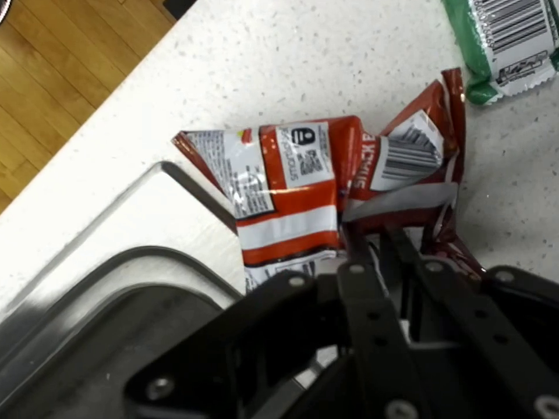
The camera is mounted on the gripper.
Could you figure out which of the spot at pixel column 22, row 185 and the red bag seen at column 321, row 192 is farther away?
The spot at pixel column 22, row 185.
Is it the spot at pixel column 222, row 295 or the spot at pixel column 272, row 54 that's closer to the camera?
The spot at pixel column 272, row 54.
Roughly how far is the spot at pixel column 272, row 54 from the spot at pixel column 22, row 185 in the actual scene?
1188 mm.
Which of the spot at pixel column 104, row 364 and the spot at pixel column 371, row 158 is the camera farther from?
The spot at pixel column 104, row 364.
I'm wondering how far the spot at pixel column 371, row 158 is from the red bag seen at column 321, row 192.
25 mm.
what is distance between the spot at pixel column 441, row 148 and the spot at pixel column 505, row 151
75 mm.
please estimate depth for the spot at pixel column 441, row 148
176 mm.
